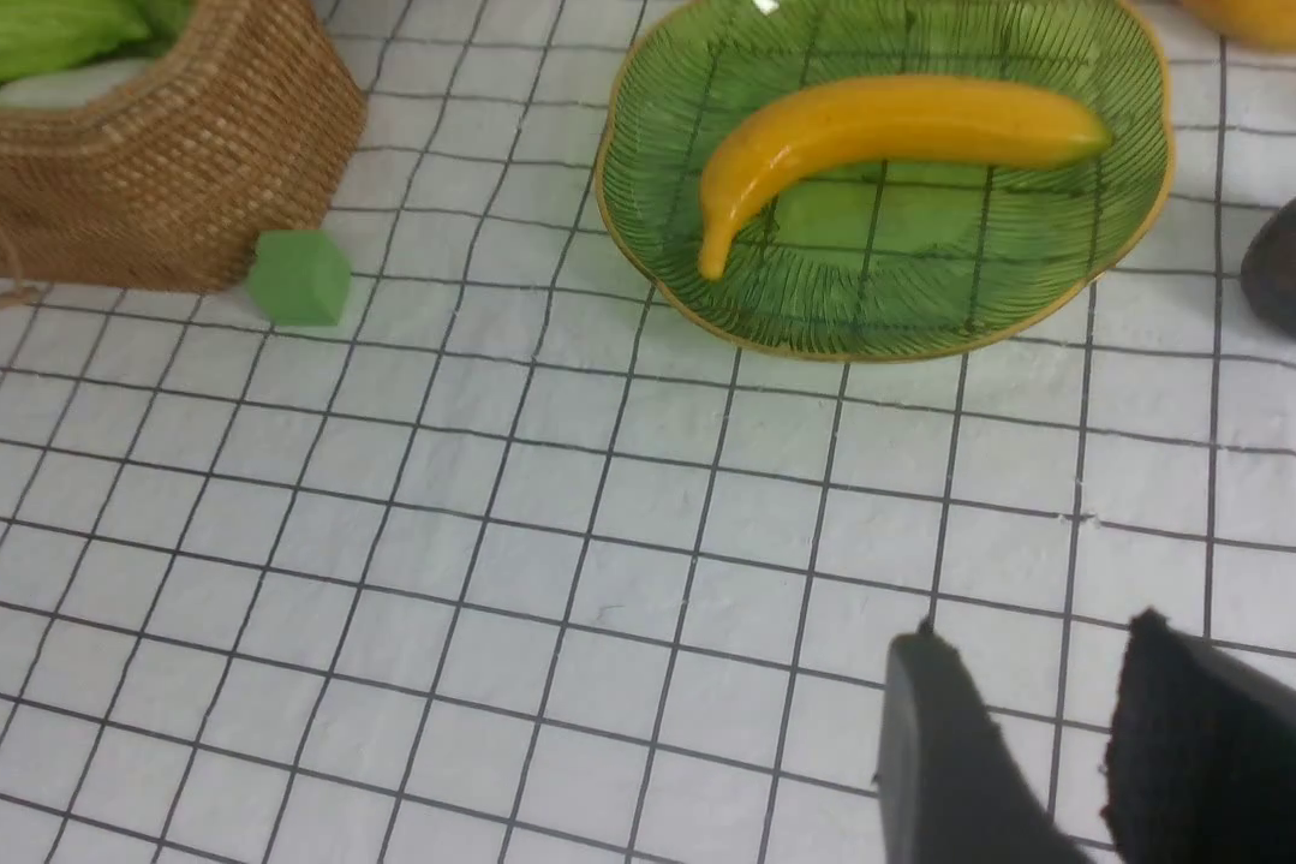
* **viewer distance to the green cube:** 52.6 cm.
* **gripper opening for the green cube:** 5.0 cm.
* **the plate z distance from camera:** 50.1 cm.
